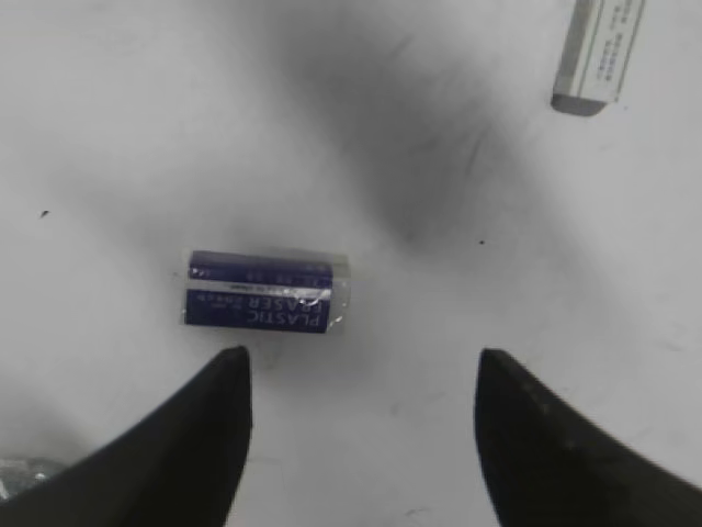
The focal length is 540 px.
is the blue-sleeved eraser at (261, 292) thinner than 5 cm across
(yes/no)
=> yes
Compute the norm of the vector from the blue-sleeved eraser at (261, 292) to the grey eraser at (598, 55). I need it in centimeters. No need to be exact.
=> 12 cm
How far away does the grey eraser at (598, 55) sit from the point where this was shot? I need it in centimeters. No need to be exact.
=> 16 cm
